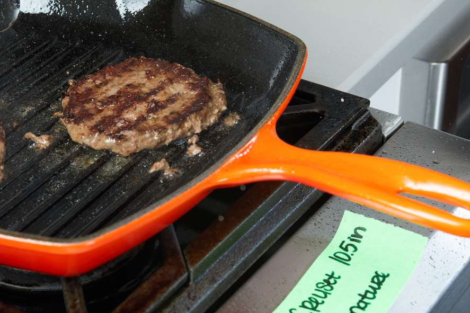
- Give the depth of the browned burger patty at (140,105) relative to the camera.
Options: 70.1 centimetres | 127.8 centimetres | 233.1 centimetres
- 70.1 centimetres
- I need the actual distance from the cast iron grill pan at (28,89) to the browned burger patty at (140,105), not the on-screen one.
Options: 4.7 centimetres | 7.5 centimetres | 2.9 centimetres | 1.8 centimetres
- 7.5 centimetres
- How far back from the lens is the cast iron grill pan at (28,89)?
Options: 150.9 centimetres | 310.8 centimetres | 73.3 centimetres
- 73.3 centimetres
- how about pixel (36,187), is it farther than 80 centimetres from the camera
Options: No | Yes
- No
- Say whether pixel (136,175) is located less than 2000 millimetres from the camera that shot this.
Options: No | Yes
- Yes
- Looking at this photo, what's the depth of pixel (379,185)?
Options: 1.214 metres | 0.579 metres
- 0.579 metres
